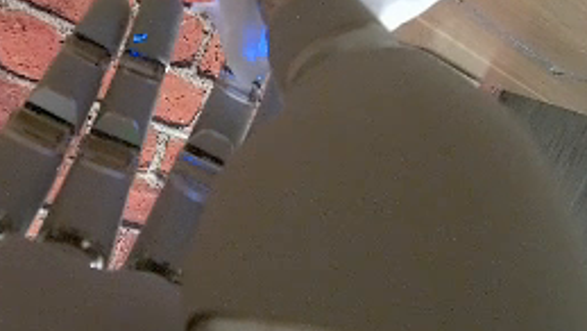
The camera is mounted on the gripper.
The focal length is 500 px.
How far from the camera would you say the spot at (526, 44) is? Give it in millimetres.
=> 490 mm
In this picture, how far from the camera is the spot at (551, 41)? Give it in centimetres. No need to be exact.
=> 45 cm
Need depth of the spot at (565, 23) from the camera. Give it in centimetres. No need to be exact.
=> 39 cm
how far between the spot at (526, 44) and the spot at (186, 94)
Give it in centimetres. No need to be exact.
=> 37 cm
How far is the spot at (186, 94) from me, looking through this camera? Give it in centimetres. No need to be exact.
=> 63 cm
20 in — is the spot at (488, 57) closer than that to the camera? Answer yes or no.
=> no
